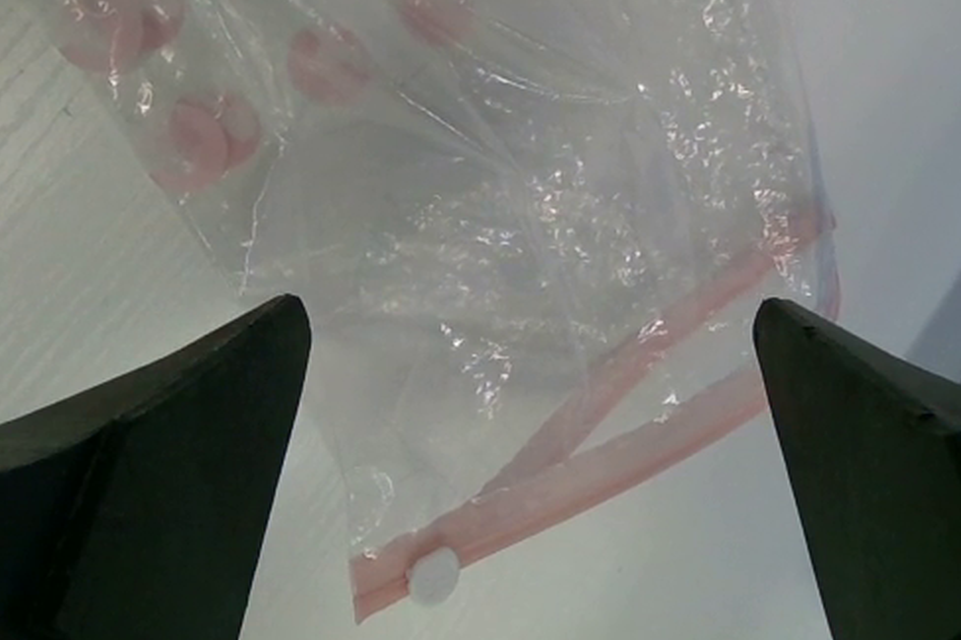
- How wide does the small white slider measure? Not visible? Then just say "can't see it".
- 0.6 in
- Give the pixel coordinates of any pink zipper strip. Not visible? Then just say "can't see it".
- (x=617, y=377)
